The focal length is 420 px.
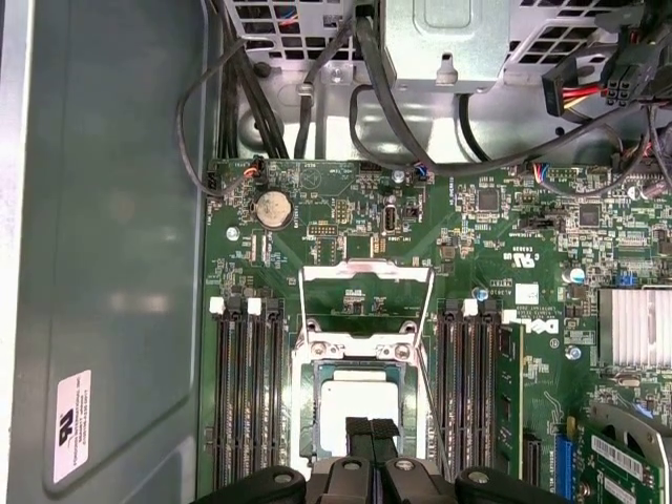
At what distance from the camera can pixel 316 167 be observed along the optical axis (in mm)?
241

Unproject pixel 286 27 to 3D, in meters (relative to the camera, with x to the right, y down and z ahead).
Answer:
(-0.026, -0.122, 0.218)

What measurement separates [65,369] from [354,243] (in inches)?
6.00

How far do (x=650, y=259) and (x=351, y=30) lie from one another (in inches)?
8.25

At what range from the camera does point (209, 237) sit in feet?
0.788

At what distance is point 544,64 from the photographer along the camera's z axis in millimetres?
247

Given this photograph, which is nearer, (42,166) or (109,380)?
(42,166)

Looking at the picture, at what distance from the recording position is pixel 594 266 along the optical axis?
0.770 feet

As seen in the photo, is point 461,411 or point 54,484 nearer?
point 54,484

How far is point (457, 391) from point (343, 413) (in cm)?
6.4

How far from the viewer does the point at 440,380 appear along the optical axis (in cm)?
23.2

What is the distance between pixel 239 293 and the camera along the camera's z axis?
0.238 m

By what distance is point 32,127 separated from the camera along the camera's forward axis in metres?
0.108

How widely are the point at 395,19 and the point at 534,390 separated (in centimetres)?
20.3

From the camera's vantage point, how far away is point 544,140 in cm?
25.2

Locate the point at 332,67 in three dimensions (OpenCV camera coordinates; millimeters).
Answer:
(-2, -116, 253)

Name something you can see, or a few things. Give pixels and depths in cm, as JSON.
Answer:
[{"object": "cpu", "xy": [357, 400], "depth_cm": 22.5}]

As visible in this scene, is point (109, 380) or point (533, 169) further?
point (533, 169)
